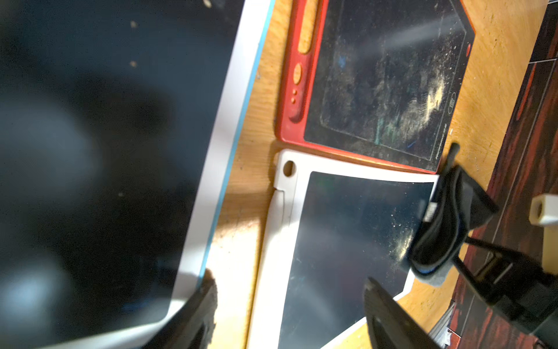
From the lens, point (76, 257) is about 0.06 m away.
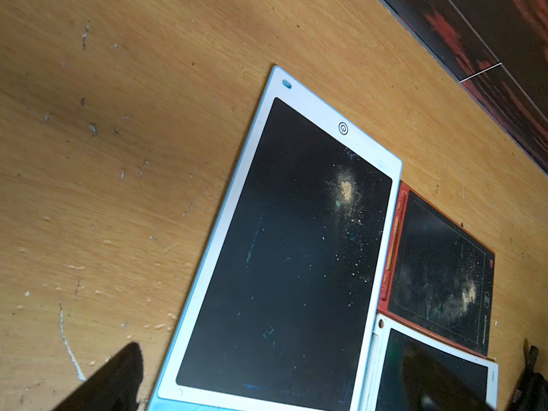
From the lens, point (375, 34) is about 0.34 m away.
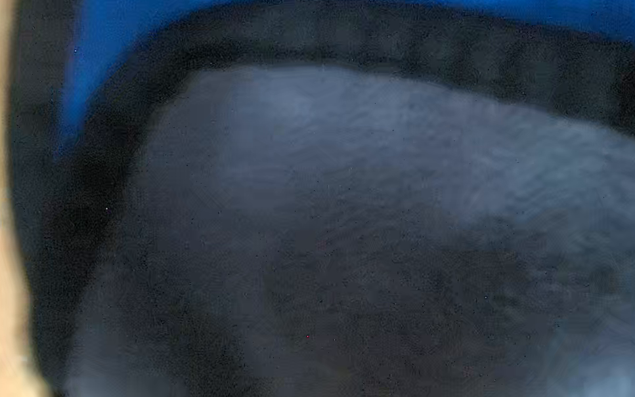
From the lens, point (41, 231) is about 0.09 m away.
